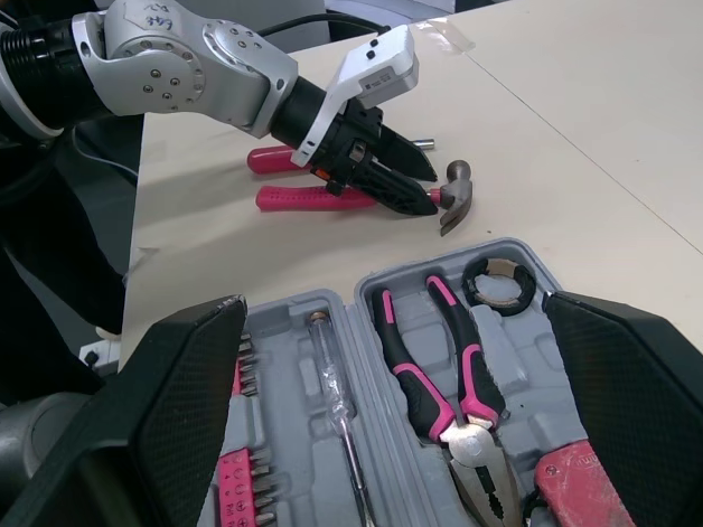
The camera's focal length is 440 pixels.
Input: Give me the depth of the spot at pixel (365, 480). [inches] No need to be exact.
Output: Roughly 8 in.
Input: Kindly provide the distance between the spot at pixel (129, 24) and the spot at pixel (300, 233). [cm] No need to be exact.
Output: Roughly 17 cm in a straight line.
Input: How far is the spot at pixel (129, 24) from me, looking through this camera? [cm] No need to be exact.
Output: Depth: 25 cm.
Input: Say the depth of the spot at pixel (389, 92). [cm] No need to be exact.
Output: Approximately 29 cm.
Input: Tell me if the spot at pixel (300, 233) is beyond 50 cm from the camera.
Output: No.
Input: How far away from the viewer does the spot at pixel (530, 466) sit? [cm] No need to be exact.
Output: I'd estimate 20 cm.
